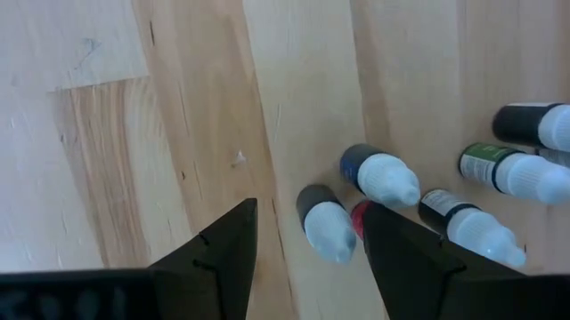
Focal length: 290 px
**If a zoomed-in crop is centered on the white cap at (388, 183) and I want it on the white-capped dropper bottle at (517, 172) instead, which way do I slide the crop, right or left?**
right

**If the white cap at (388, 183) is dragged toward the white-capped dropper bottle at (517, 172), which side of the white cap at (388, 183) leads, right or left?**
right

